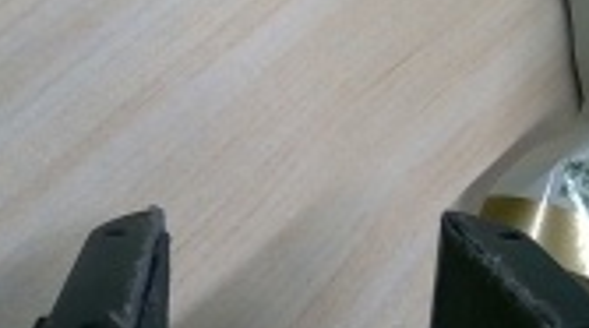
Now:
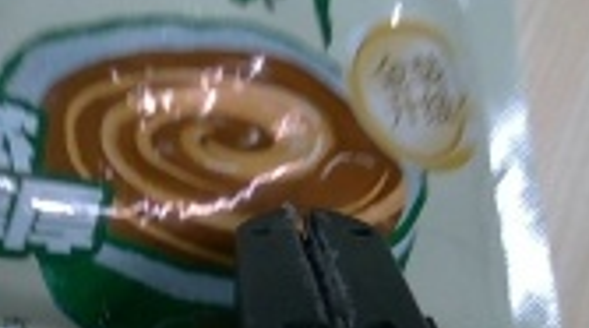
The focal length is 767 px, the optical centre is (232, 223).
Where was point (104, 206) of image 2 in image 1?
out of view
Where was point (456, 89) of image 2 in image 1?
out of view
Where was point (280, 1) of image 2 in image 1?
out of view
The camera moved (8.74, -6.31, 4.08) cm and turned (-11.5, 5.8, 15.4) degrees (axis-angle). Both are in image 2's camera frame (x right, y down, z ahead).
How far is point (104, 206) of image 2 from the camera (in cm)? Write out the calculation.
Match in image 1: out of view, so can't triangulate
Estimated depth ≈ 10.2 cm
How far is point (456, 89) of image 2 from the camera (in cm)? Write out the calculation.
Match in image 1: out of view, so can't triangulate
Estimated depth ≈ 14.0 cm
